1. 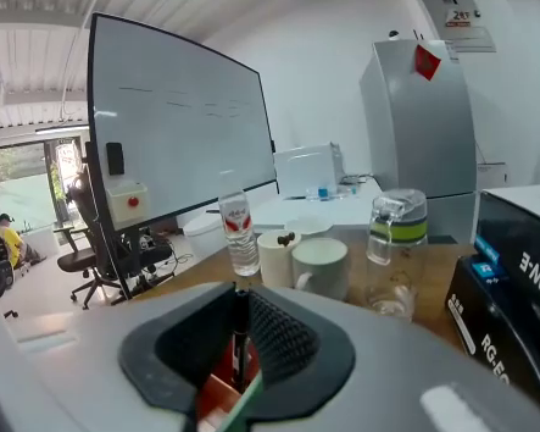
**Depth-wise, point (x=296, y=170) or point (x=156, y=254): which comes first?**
Point (x=296, y=170).

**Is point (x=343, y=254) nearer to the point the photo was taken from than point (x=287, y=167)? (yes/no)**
Yes.

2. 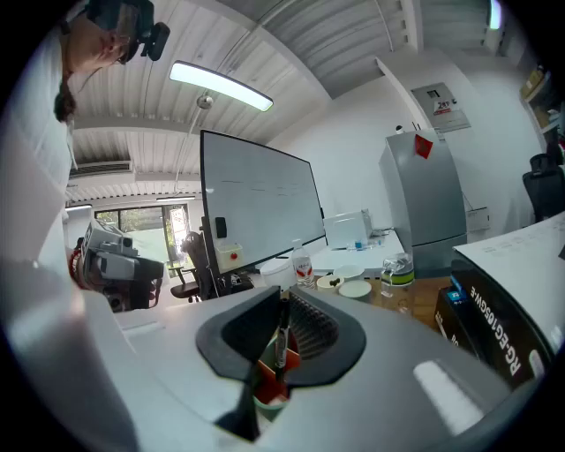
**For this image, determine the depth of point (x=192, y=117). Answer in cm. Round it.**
About 164 cm.

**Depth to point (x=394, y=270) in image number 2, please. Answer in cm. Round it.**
About 19 cm.

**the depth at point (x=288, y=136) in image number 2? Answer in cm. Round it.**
About 225 cm.

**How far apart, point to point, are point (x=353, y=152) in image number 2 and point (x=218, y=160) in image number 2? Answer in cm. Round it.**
About 162 cm.

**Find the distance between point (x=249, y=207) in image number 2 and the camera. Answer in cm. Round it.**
About 86 cm.

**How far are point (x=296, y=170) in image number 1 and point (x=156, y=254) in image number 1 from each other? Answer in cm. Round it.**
About 119 cm.

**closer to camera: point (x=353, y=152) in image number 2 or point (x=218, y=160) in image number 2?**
Point (x=218, y=160) in image number 2.

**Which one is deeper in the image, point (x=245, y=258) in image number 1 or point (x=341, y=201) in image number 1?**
Point (x=341, y=201) in image number 1.

